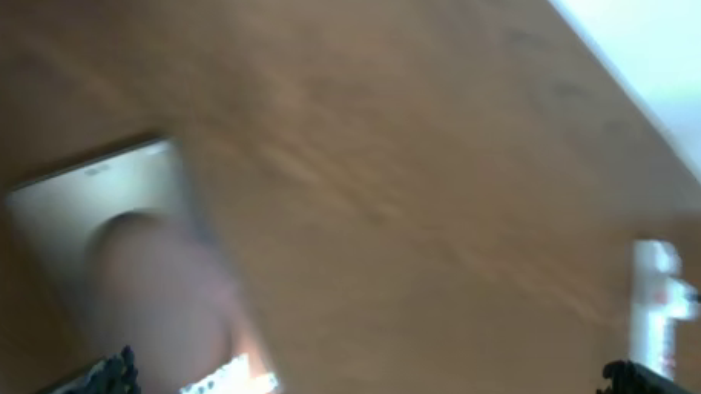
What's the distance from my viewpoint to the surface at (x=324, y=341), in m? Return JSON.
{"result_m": 0.330}

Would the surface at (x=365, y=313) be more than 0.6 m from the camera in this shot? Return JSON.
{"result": false}

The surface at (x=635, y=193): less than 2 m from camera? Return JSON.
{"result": true}

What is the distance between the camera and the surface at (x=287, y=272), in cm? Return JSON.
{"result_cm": 31.8}

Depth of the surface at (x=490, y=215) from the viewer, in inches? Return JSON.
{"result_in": 18.2}

